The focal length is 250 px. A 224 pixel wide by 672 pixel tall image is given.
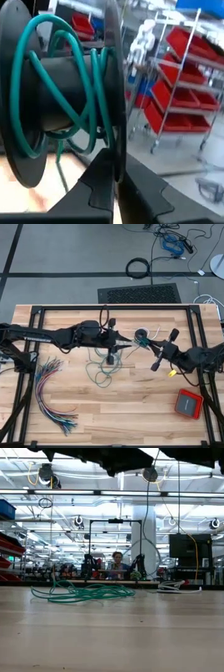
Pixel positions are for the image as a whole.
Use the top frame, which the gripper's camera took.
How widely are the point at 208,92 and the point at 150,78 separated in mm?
829

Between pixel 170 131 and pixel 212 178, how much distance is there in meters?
0.744

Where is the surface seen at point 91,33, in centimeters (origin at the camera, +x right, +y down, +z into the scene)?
(-39.3, -143.2, 459.8)

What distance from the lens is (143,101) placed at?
11.713 feet

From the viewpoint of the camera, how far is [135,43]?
354.5 cm

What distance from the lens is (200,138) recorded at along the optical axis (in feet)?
13.879

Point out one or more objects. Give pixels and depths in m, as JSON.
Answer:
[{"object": "black spool", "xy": [63, 84], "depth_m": 0.113}]

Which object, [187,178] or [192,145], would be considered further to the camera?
[192,145]

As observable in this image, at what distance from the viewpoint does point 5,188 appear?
0.521 m

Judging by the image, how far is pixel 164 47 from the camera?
3.330 m

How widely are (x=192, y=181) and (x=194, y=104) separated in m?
1.092

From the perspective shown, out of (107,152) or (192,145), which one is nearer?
(107,152)

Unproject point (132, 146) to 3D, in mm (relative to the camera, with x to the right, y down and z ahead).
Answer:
(257, 442, 3197)

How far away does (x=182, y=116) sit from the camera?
3464mm

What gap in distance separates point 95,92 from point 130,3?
226.77 inches

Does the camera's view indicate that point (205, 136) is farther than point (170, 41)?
Yes

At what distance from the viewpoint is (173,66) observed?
3.037 meters

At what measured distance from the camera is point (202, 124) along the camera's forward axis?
370.5cm
